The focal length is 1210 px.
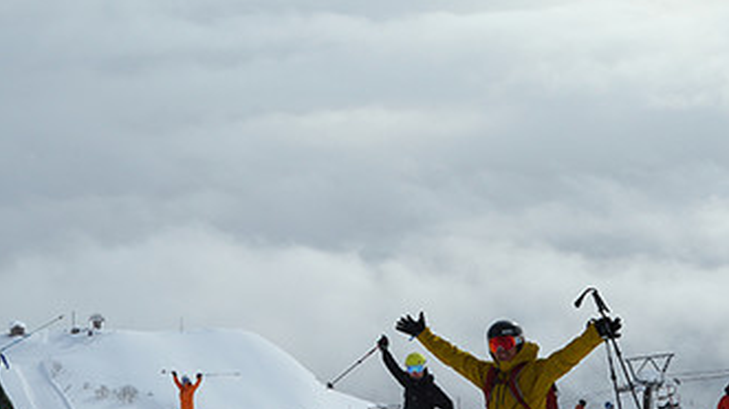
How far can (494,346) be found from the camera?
8.69 meters

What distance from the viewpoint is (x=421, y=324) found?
9569 millimetres

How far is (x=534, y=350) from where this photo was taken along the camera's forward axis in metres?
8.65

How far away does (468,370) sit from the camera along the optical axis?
29.6 feet

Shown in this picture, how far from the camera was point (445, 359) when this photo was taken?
356 inches

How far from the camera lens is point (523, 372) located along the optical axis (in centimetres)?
859
